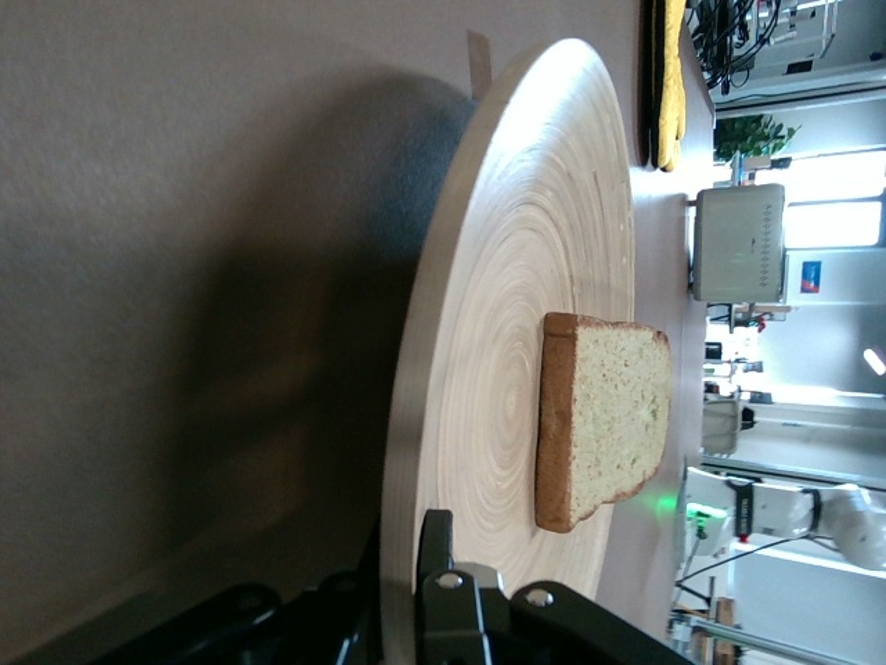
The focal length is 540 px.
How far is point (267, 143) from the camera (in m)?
0.14
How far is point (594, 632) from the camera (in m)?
0.10
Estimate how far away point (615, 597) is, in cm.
58.5
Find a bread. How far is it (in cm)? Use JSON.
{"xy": [604, 401], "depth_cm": 30.6}
